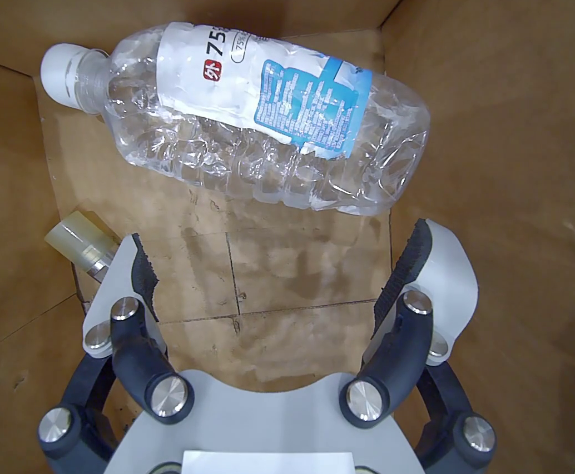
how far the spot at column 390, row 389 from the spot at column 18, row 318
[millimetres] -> ~193 mm
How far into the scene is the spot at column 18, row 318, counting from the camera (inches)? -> ~5.6 in
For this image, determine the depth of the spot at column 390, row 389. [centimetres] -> ~6.2 cm
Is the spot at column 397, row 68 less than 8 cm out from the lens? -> no
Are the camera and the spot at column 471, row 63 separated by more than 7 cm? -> yes
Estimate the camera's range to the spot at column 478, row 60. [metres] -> ~0.085 m
